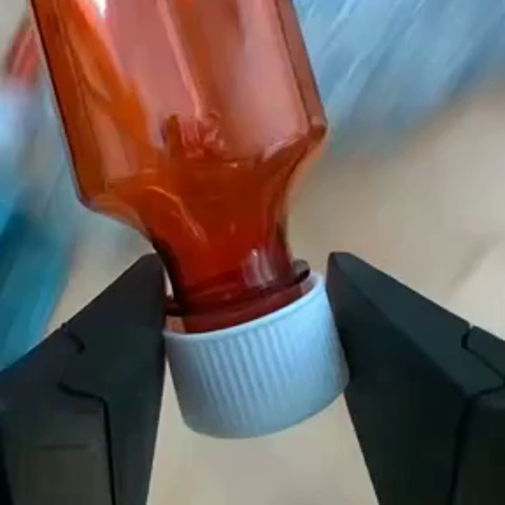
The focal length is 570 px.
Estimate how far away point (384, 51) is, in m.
0.210
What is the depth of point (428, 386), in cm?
6.8
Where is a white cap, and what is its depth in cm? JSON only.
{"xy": [262, 370], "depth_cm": 8.4}
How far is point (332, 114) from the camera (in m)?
0.223
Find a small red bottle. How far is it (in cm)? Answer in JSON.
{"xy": [163, 11], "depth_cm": 8.8}
